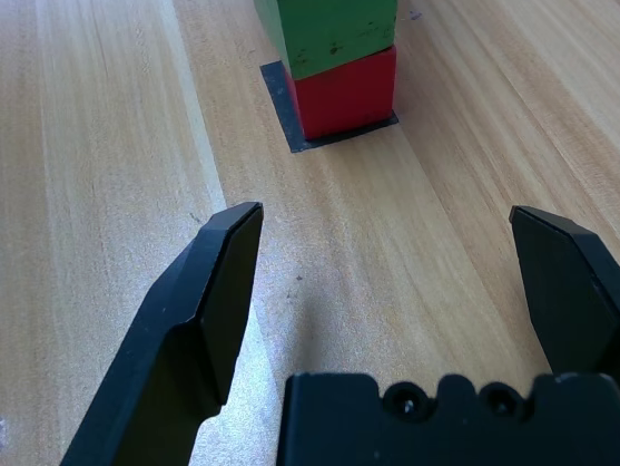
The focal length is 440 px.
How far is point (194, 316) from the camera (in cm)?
7.9
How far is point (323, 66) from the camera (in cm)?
15.8
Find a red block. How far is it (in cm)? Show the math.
Pixel: (350, 97)
Edge pixels: (295, 106), (394, 83)
Size in pixels = √((394 − 295)² + (106 − 83)²) = 102 px
Real size ≈ 4.2 cm
Distance from the camera = focal length × real size ÷ size in pixels = 440 × 4.2 ÷ 102 = 18.1 cm
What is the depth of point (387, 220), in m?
0.175
